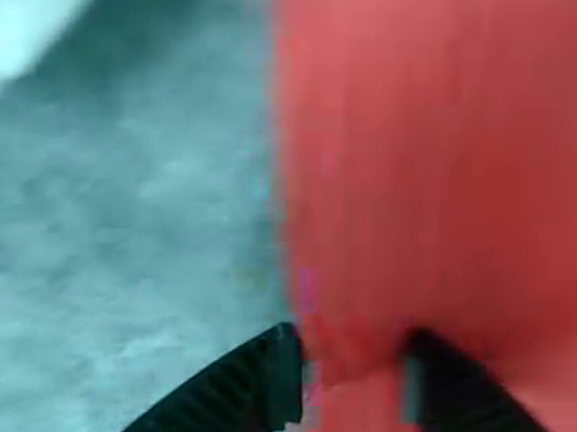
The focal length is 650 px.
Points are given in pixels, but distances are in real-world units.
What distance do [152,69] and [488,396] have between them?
6.9 cm

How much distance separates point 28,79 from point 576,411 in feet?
0.36

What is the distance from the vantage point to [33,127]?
0.09 meters

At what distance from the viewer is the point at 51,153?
90 millimetres

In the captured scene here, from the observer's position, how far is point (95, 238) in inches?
3.84

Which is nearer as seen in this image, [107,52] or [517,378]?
[107,52]

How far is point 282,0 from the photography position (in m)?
0.08

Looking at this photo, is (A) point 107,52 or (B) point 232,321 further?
(B) point 232,321

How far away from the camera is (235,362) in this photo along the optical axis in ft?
0.36

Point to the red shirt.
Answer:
(533, 159)

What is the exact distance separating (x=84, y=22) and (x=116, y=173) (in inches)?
0.80

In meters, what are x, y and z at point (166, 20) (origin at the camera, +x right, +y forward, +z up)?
(-0.015, 0.081, 0.023)

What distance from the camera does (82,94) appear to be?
0.09 metres

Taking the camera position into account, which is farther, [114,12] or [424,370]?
[424,370]

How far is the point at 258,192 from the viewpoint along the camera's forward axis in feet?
0.30

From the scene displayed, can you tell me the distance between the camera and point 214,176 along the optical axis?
92mm

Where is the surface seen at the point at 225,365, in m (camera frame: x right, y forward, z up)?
(-0.010, 0.109, -0.025)

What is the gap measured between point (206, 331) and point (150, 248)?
0.02 metres
